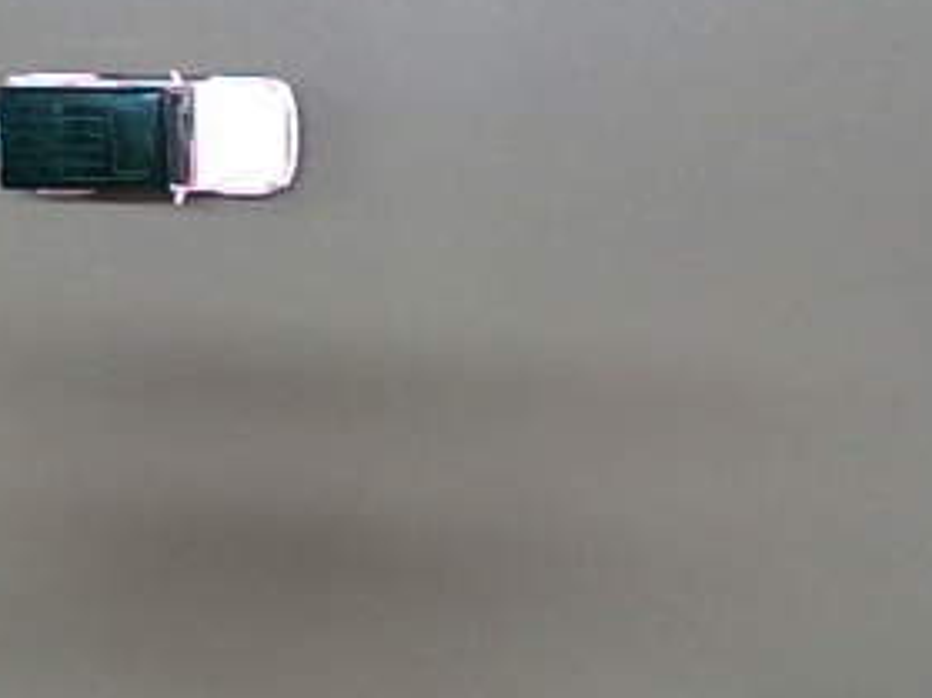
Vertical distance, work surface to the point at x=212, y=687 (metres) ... 0.000
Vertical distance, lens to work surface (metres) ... 0.581
